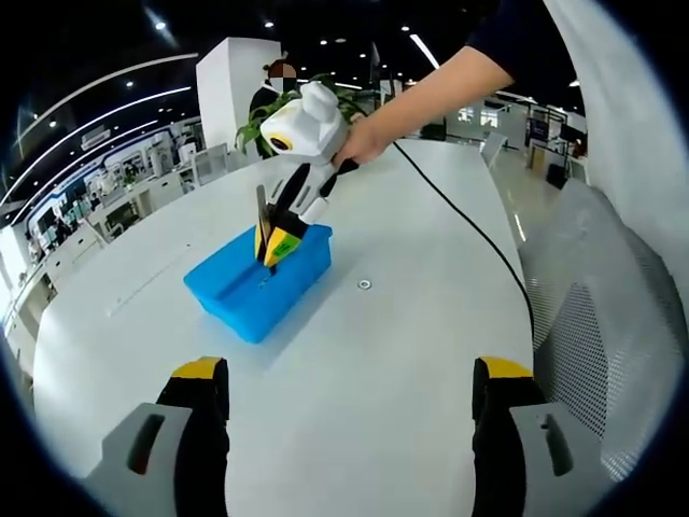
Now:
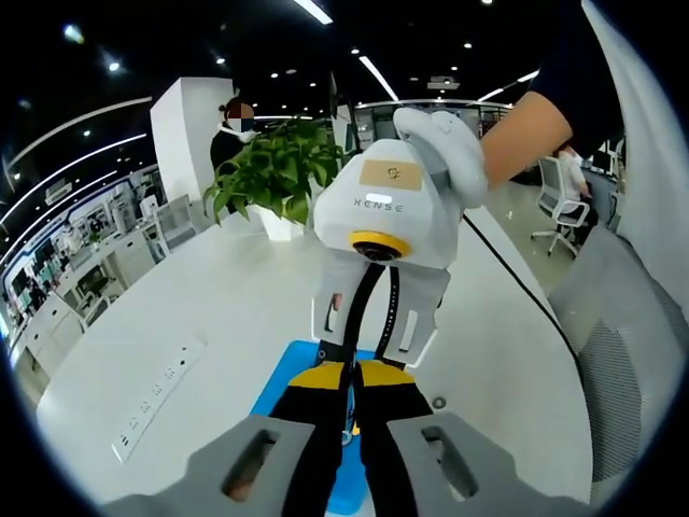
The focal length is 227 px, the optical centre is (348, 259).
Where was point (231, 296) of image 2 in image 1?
[242, 209]
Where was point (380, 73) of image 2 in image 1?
[430, 52]
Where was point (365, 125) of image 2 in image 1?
hidden
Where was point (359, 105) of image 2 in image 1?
[409, 81]
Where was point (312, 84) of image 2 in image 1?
[362, 55]
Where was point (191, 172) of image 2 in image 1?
[231, 123]
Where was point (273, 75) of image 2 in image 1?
[322, 42]
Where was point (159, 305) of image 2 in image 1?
[182, 217]
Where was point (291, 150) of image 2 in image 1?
hidden
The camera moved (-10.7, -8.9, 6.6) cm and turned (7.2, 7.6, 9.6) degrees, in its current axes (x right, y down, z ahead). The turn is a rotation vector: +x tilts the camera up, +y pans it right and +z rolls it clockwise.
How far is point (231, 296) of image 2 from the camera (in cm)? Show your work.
Match in image 1: (242, 209)
Lens distortion: too large to triangulate
Depth by eye ≈ 42.8 cm
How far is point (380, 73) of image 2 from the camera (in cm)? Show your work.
Match in image 1: (430, 52)
Lens distortion: too large to triangulate
Depth by eye ≈ 359.2 cm
